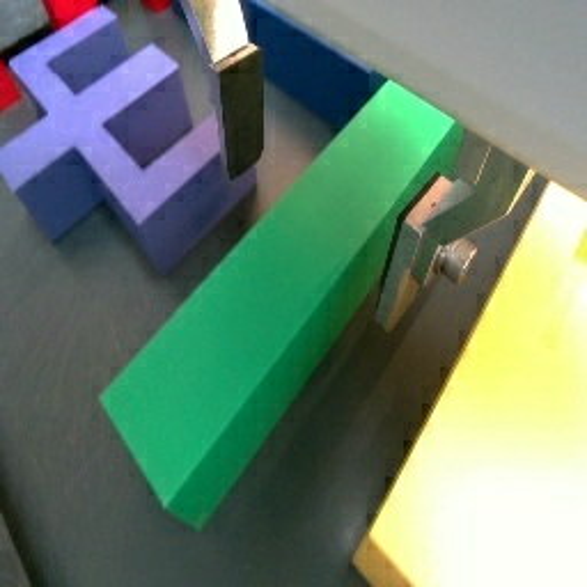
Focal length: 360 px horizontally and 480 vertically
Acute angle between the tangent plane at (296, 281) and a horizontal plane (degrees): 1
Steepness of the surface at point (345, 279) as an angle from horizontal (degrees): 88
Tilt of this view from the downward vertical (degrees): 34
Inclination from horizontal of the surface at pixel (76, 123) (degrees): 0
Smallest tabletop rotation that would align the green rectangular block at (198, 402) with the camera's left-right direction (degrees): 48
